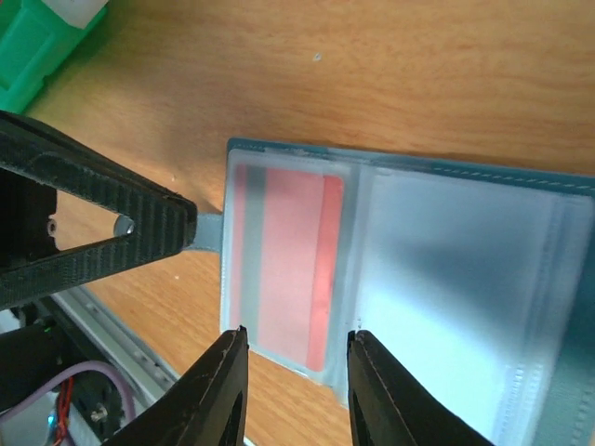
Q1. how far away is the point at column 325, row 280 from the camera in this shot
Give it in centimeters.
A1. 14.5 centimeters

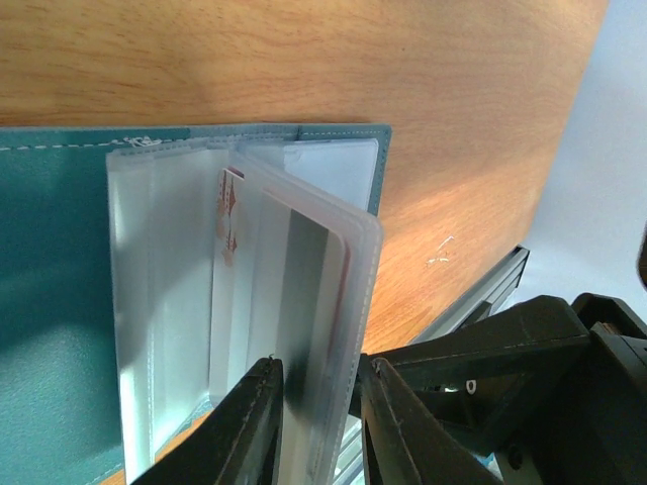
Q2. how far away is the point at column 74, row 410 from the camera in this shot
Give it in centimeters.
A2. 10.6 centimeters

